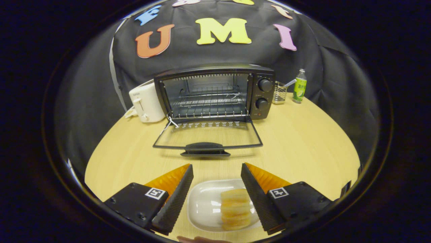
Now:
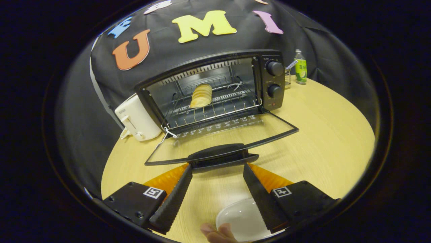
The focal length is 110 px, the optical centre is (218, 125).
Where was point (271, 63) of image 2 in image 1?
[263, 81]
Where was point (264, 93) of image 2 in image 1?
[252, 104]
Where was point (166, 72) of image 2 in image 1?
[181, 73]
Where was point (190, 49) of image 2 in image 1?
[205, 51]
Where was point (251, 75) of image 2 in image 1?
[246, 87]
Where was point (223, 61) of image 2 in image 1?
[225, 73]
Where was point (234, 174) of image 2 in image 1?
[210, 159]
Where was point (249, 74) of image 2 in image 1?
[245, 86]
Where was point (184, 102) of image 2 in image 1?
[189, 98]
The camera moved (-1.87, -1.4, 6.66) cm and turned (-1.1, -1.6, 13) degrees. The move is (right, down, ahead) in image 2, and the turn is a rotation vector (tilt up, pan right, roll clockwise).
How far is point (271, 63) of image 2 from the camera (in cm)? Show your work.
In image 1: (263, 81)
Lens distortion: too large to triangulate
Estimated depth ≈ 16.9 cm
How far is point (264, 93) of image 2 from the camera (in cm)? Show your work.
In image 1: (252, 104)
Lens distortion: too large to triangulate
Estimated depth ≈ 22.5 cm
